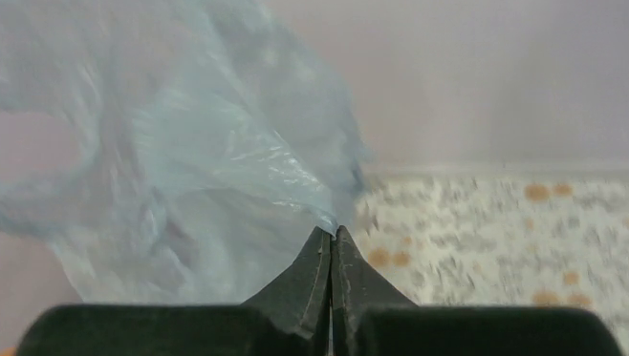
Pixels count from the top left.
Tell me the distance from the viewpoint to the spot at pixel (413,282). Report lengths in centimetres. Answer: 64.6 cm from the camera.
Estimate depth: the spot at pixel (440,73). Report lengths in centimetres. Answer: About 62.8 cm.
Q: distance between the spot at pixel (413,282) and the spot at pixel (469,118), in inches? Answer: 11.1 in
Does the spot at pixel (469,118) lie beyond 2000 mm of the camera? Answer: no
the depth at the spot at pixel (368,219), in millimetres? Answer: The depth is 758 mm.
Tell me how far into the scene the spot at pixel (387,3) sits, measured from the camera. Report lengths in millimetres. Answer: Looks like 569 mm.
